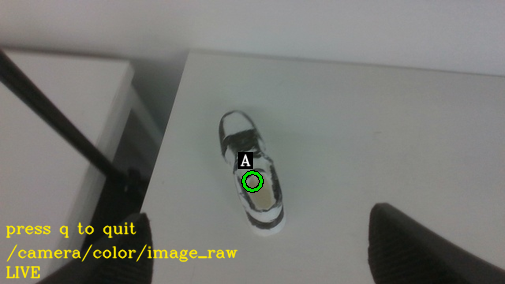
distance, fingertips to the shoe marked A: 28 centimetres
